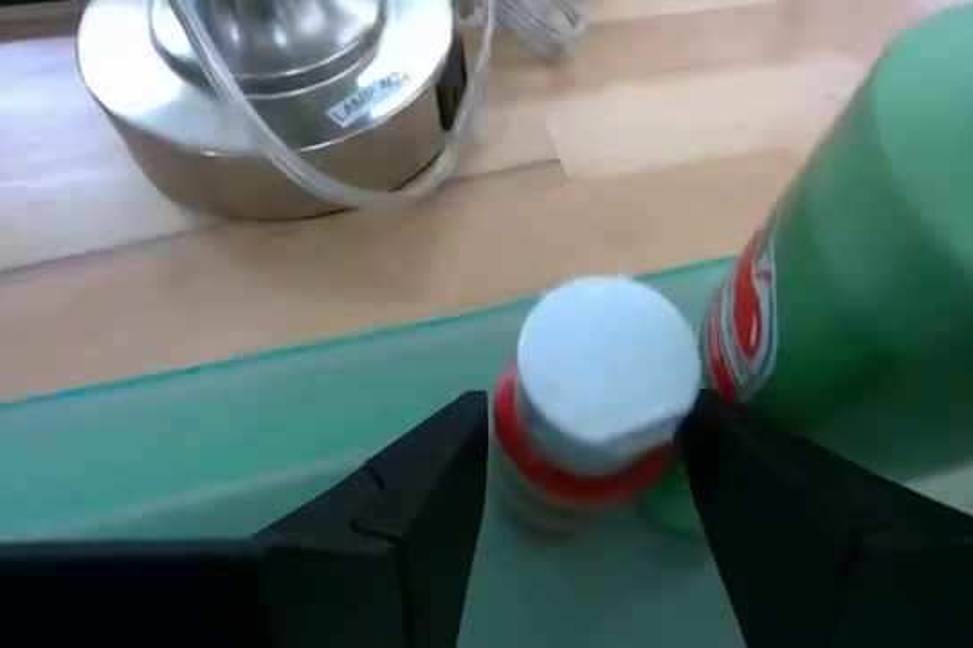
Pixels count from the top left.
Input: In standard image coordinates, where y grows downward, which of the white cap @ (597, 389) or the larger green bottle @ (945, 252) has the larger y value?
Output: the white cap
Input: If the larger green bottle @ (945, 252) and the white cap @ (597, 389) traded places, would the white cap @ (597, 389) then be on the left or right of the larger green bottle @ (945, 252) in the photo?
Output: right
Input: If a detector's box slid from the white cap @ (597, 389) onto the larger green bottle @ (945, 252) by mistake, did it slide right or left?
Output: right
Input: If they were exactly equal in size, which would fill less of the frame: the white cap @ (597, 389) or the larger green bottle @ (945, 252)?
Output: the white cap
